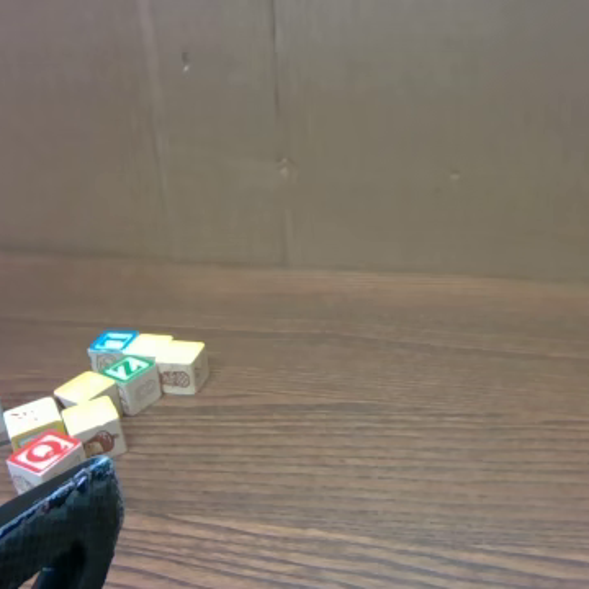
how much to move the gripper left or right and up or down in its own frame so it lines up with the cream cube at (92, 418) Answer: 18.6cm to the left / 14.8cm down
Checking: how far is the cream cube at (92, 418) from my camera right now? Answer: 34.7cm
